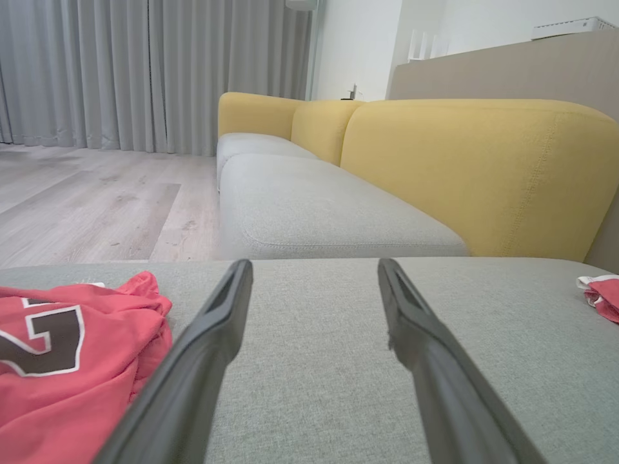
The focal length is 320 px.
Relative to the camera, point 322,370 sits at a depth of 0.25 m.
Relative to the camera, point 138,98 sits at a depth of 3.13 m.
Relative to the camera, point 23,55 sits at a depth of 2.76 m.
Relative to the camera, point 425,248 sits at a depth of 0.70 m.
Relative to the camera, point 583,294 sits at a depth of 0.44 m.
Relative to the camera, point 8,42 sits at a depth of 2.70 m.
